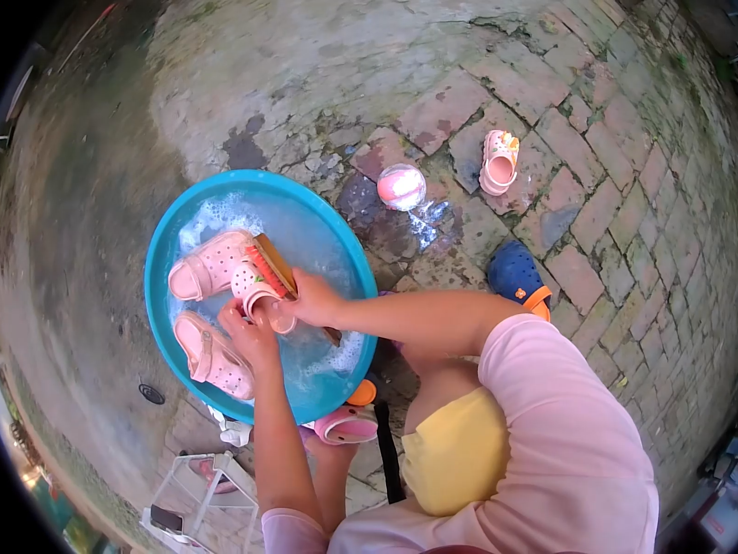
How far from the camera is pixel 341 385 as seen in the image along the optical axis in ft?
1.575

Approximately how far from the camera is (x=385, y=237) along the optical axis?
57.9cm

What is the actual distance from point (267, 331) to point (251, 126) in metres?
0.443

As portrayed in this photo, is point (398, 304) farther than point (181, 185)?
No

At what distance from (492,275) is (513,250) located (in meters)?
0.070

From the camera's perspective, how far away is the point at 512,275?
525mm

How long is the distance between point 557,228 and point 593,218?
0.137m

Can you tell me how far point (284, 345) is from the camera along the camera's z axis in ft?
1.613

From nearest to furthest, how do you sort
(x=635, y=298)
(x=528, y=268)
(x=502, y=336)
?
(x=502, y=336)
(x=528, y=268)
(x=635, y=298)

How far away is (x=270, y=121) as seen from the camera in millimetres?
528

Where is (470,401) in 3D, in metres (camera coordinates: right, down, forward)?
(0.082, 0.105, 0.209)

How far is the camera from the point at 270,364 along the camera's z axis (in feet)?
1.258

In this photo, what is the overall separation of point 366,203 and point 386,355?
1.089 feet

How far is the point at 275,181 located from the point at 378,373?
1.494ft

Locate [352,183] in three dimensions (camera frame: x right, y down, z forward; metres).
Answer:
(-0.035, -0.191, 0.558)

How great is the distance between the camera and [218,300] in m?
0.475

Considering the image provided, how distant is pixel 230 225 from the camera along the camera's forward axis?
44.9 centimetres

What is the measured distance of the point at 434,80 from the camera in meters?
0.505

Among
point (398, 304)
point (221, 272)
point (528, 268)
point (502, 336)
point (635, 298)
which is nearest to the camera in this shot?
point (502, 336)

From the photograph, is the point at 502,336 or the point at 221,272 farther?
the point at 221,272

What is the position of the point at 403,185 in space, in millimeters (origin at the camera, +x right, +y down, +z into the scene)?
(59, -163, 483)

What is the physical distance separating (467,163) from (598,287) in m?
0.497

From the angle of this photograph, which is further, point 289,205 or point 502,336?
point 289,205
